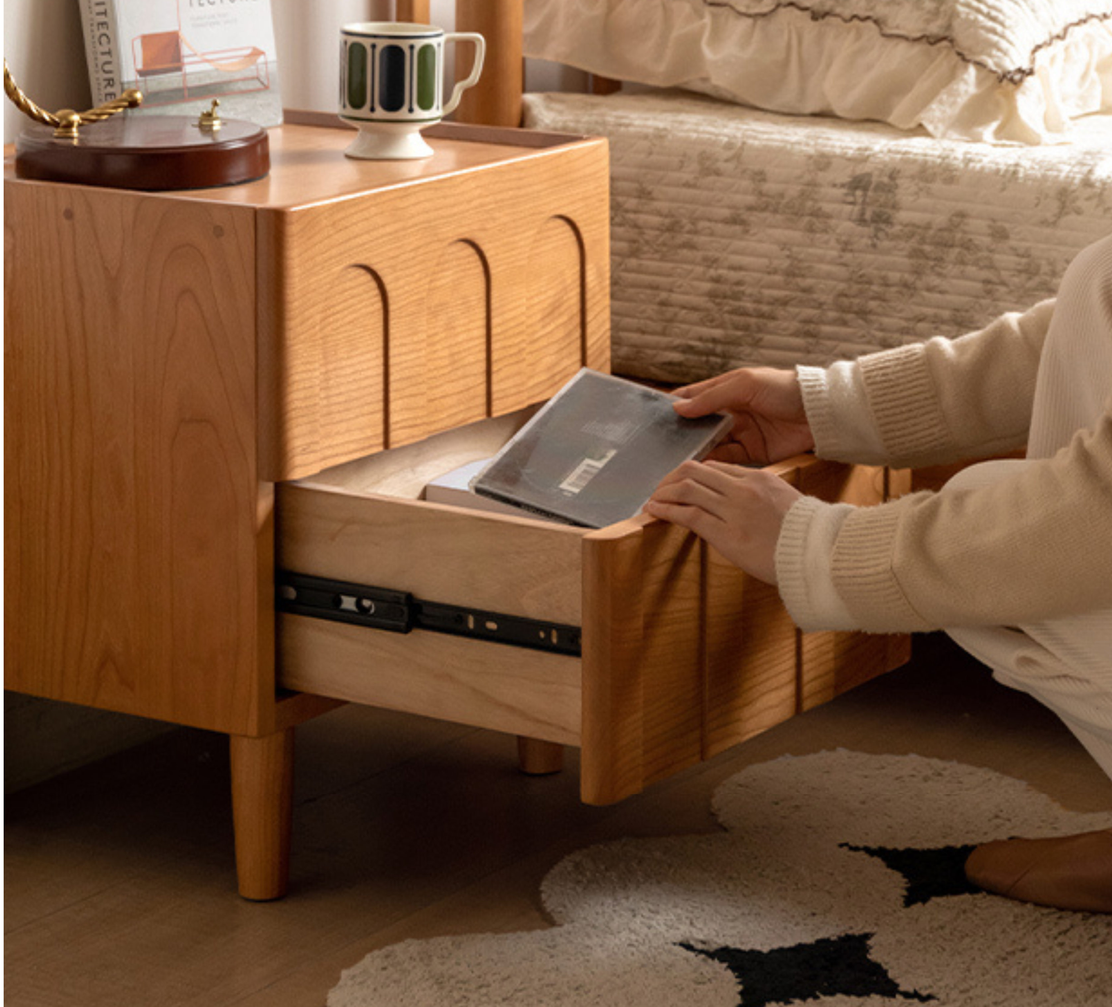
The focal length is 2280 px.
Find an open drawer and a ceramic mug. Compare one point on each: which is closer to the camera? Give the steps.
Open drawer: at (579, 608), depth ≈ 146.9 cm
Ceramic mug: at (397, 85), depth ≈ 172.9 cm
Compare the depths: 146.9 < 172.9
Answer: open drawer
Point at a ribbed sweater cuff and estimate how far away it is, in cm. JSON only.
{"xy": [811, 564], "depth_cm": 147.5}
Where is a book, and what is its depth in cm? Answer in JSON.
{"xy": [596, 452], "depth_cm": 164.4}
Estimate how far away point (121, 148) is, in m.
1.574
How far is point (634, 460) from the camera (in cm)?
163.4
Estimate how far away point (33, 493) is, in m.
1.639
